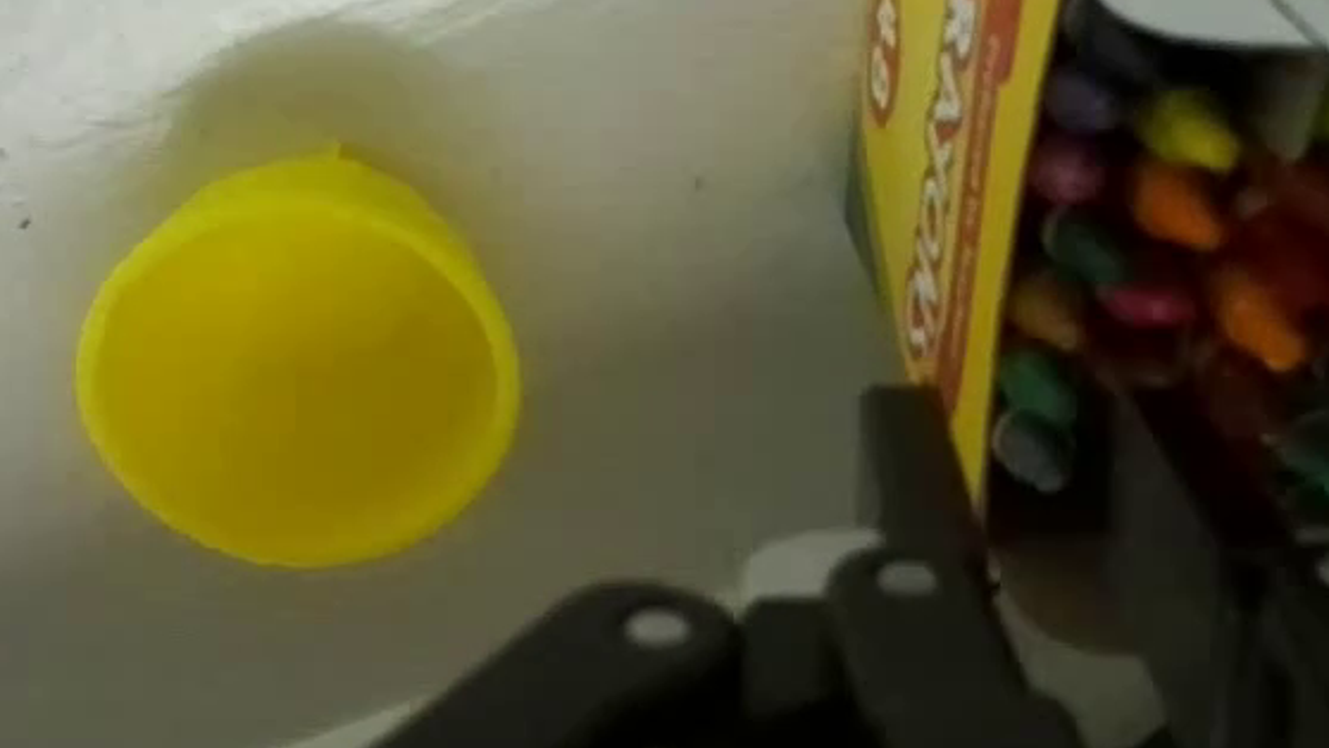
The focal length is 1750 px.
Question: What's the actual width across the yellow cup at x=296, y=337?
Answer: About 2.4 inches.

